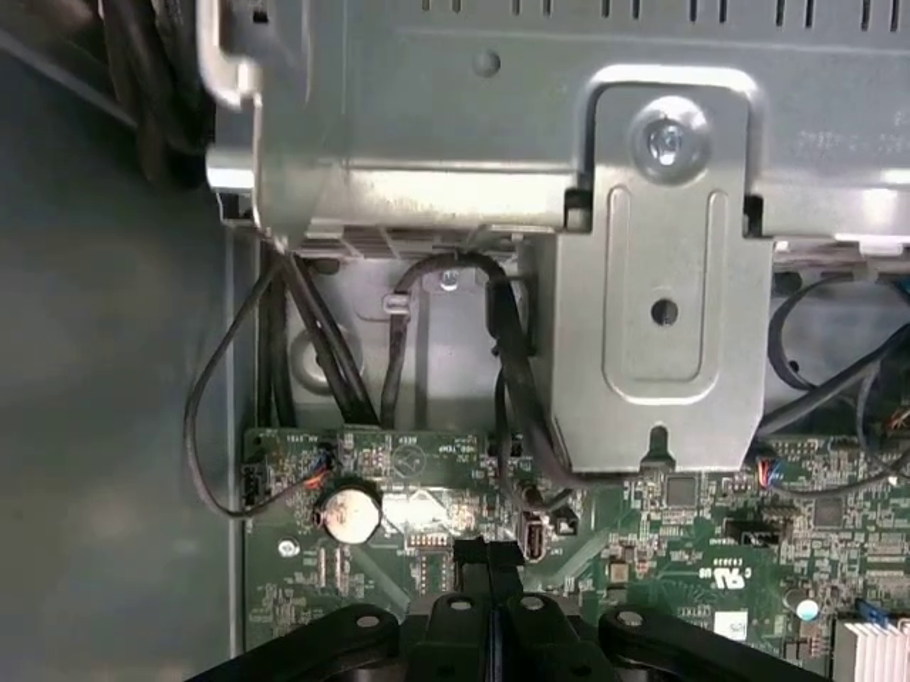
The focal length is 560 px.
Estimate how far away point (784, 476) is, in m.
0.21
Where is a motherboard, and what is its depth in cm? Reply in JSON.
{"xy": [708, 547], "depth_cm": 21.5}
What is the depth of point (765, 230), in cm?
12.6
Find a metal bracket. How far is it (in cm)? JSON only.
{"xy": [659, 306], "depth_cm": 12.4}
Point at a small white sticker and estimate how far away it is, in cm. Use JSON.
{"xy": [731, 624], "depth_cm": 21.8}
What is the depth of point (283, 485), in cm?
20.8
